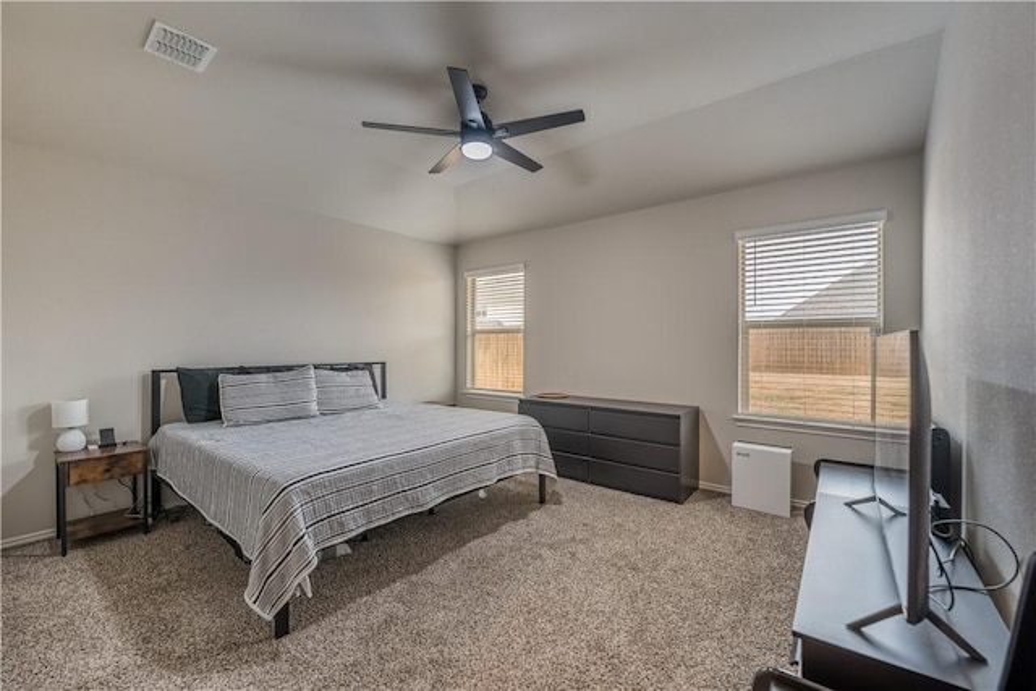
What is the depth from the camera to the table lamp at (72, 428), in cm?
294.3
